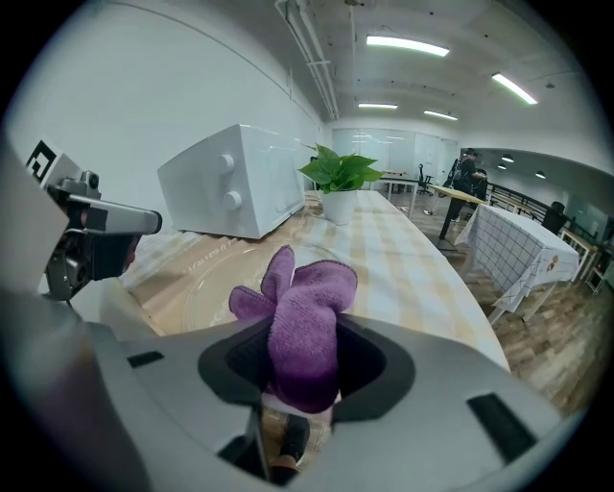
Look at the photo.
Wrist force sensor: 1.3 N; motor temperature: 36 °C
which one closer to camera, the point at [336, 214] or the point at [209, 171]?
Answer: point at [209, 171]
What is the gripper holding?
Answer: A purple cloth
What's the spatial distance between the point at [336, 214] and the point at [435, 288] (millimeters)? Digits only.
Answer: 284
Give me the direct distance from the point at [367, 225] to the plate at pixel [216, 287]. [millimeters] Digits only.
Answer: 386
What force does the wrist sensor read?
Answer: The wrist sensor reads 1.3 N.
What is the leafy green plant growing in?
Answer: A white pot
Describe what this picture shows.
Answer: A wide-angle view from a gripper shows a purple cloth in its jaws above a table with a checked tablecloth, a white appliance with two knobs and a potted plant, in a large room with other tables.
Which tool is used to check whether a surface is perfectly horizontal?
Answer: A spirit level
Depth of the plate at pixel [216, 287] from the viewer (millimeters)? Digits only.
Answer: 211
